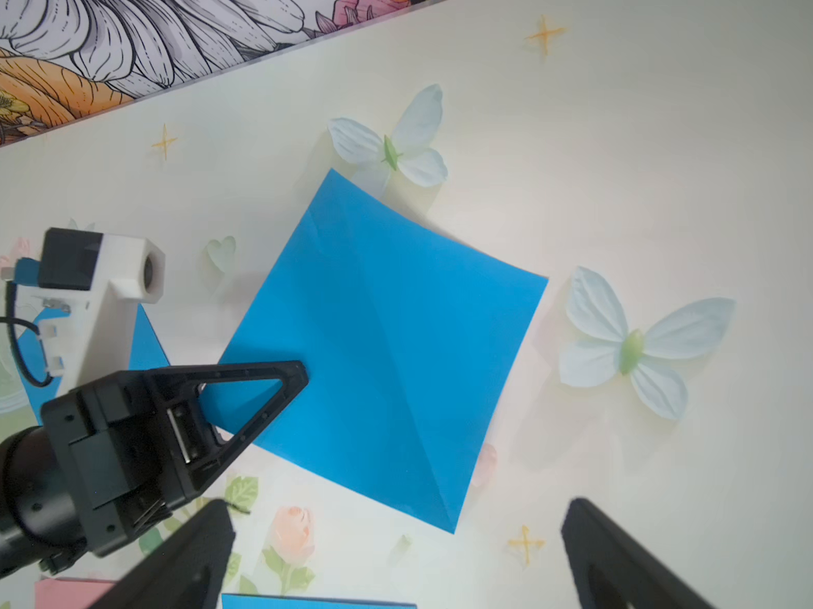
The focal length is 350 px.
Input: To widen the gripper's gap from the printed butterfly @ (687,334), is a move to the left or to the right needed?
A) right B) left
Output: B
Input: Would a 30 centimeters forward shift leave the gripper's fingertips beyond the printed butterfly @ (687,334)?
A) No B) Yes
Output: B
